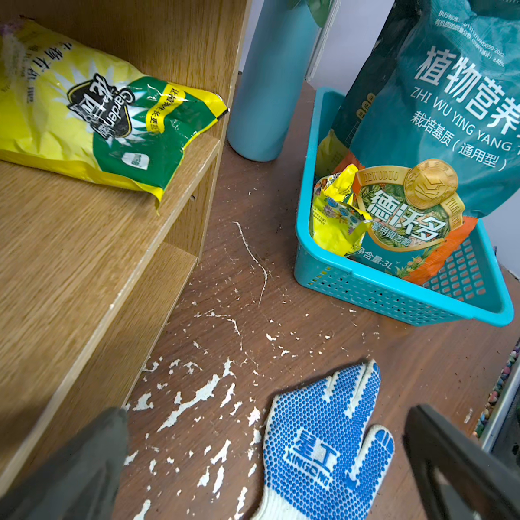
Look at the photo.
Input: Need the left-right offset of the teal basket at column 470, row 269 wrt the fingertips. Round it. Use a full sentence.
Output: Taken left-right from the claw, the teal basket is located 28 cm right.
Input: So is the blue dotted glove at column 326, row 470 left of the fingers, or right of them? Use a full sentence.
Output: Measured against the claw, the blue dotted glove lies right.
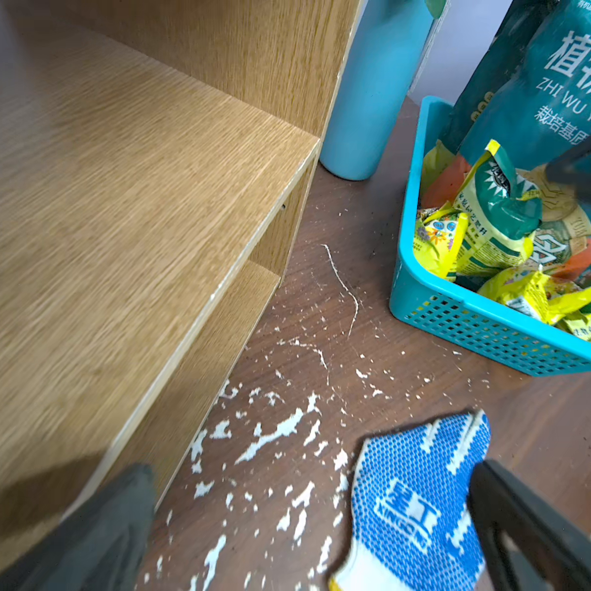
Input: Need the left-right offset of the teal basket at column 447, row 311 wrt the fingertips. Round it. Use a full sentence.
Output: Taken left-right from the claw, the teal basket is located 14 cm right.
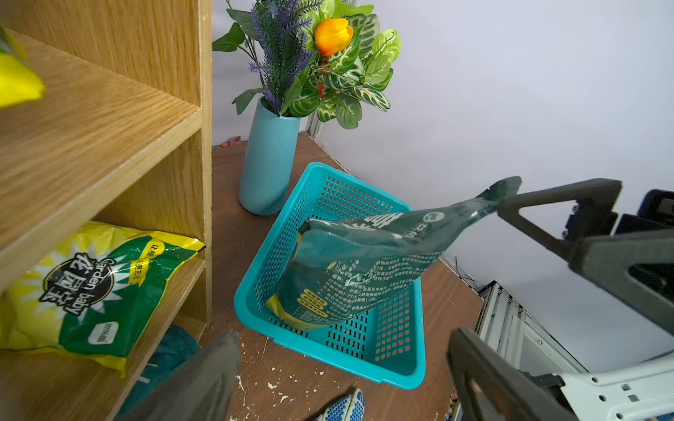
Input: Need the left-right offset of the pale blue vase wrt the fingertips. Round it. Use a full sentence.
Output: Taken left-right from the claw, the pale blue vase is located 11 cm left.
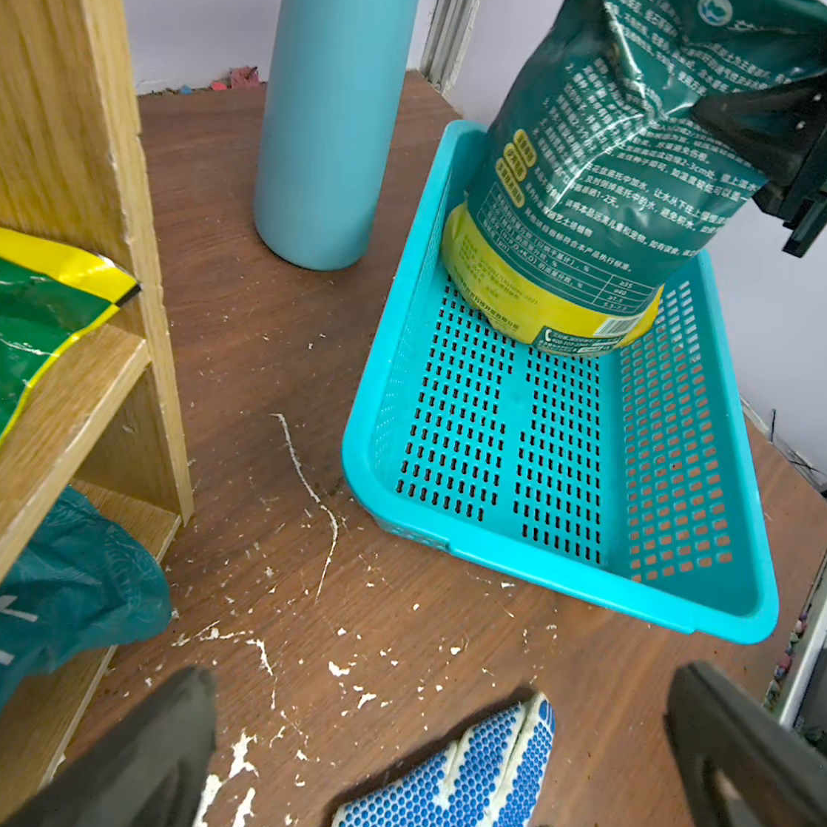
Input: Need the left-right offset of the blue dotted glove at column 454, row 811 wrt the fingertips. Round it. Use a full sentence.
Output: Taken left-right from the claw, the blue dotted glove at column 454, row 811 is located 1 cm right.
